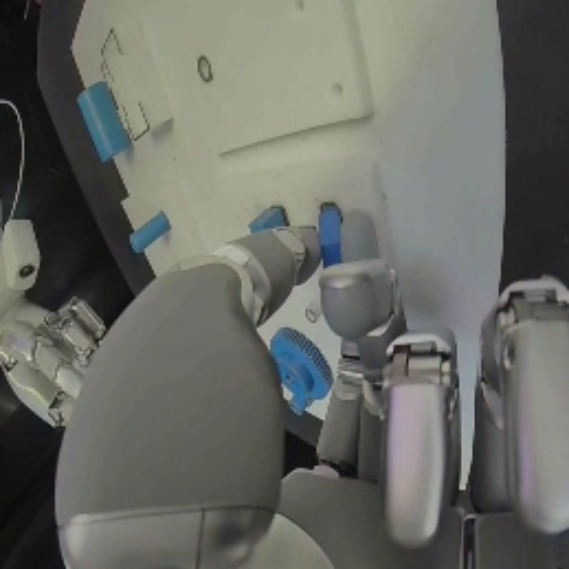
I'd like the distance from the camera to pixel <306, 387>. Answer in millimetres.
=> Approximately 230 millimetres
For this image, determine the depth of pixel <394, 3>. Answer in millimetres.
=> Approximately 82 millimetres
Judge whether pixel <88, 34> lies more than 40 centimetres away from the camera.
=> No
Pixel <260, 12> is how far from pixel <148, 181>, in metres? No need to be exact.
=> Approximately 0.21 metres
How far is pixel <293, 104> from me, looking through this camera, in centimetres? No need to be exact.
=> Approximately 12 centimetres
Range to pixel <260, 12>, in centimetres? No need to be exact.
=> Approximately 11 centimetres
